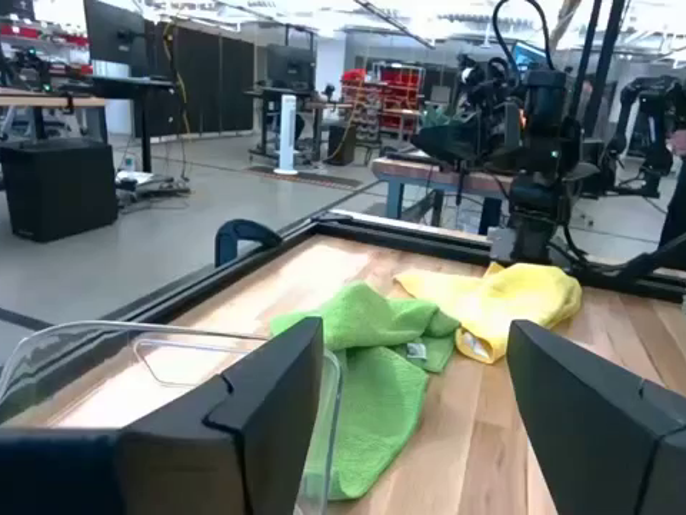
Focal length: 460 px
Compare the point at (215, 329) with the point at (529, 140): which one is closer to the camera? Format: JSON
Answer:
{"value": "point at (215, 329)"}
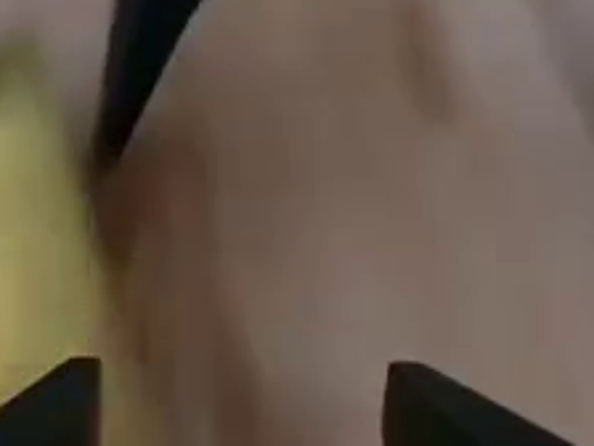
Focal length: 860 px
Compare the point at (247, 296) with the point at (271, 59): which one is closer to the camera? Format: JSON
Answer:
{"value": "point at (247, 296)"}
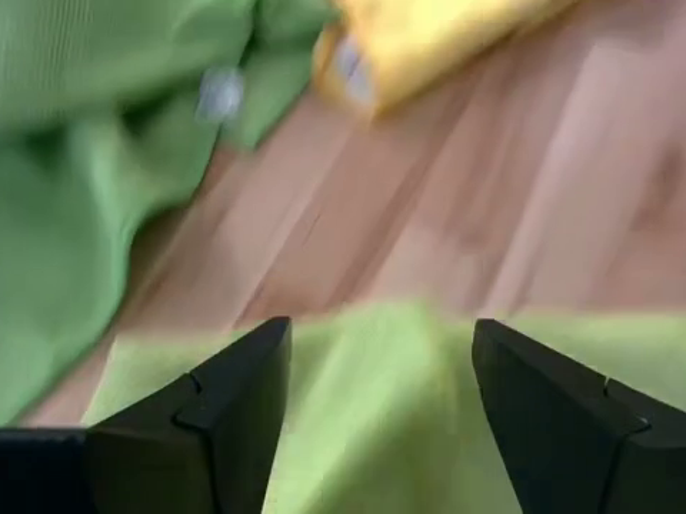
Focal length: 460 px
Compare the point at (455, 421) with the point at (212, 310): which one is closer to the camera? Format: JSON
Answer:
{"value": "point at (455, 421)"}
